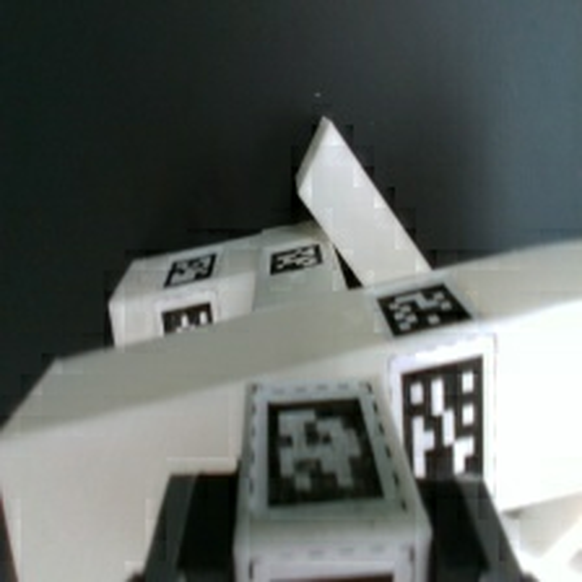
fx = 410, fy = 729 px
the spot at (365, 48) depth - 18.4 centimeters.
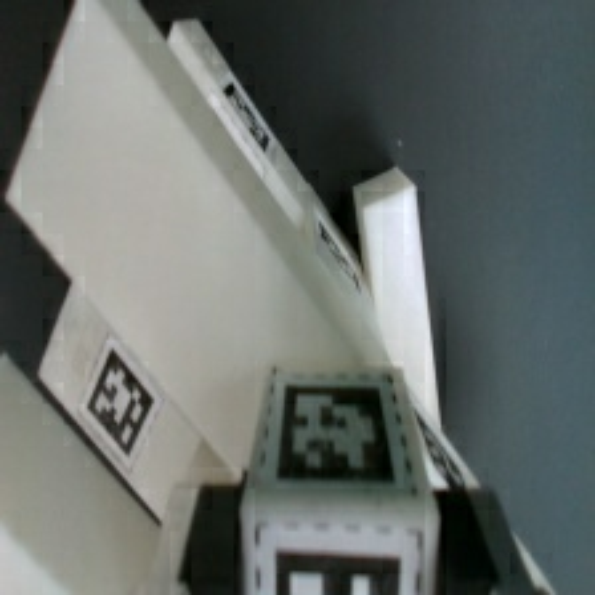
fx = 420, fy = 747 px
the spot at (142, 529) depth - 12.8 centimeters.
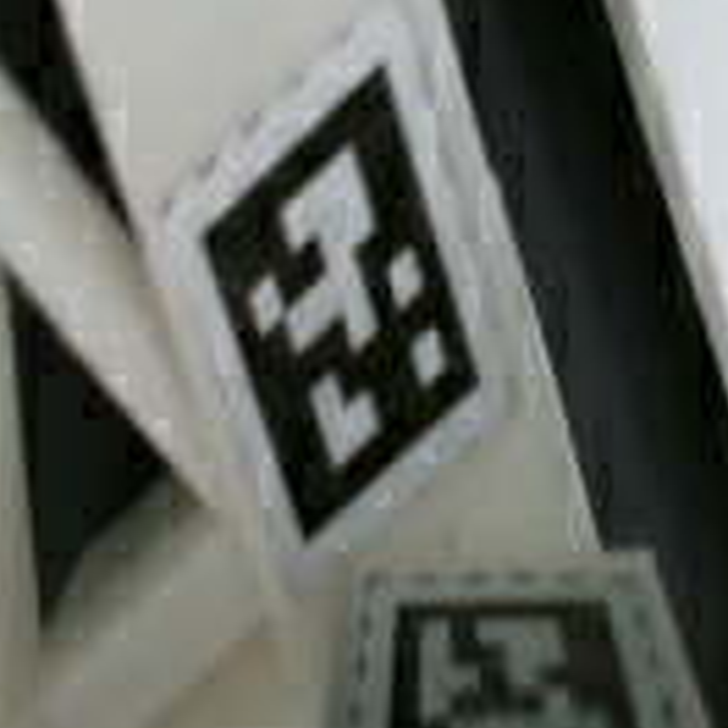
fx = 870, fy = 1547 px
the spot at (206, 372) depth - 8.5 centimeters.
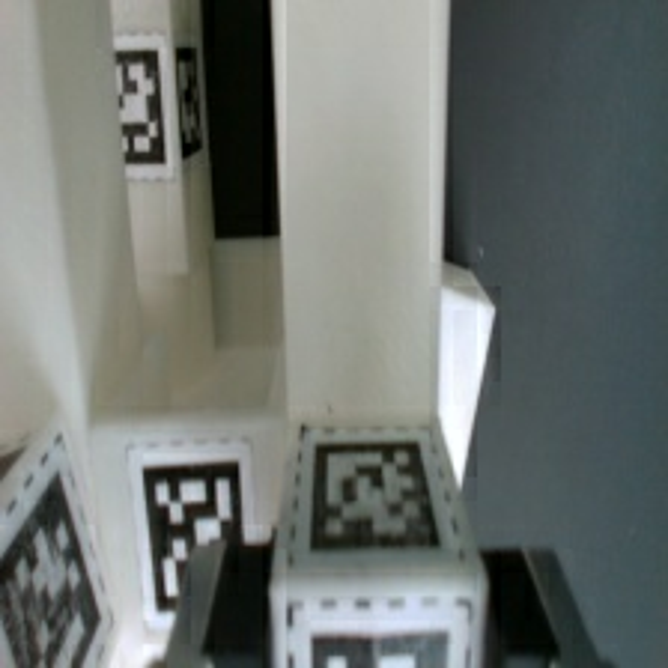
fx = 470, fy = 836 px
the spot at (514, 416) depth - 20.5 centimeters.
